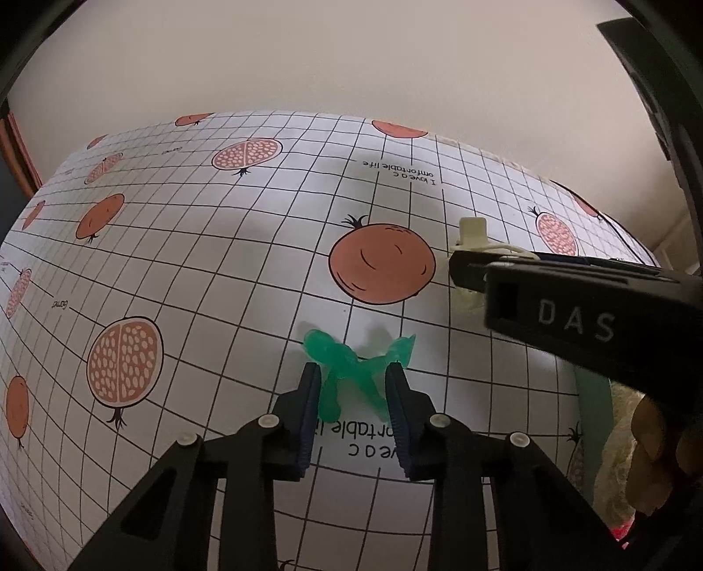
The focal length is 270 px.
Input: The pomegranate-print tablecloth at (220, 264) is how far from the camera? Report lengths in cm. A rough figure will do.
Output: 16 cm
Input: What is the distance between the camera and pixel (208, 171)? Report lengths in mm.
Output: 206 mm
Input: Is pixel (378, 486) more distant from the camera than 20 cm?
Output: nope
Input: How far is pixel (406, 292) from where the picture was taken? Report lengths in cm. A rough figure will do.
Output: 16 cm
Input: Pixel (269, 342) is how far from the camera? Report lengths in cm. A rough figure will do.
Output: 14 cm
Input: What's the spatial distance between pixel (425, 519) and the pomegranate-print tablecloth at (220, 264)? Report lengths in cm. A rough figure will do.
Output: 19 cm
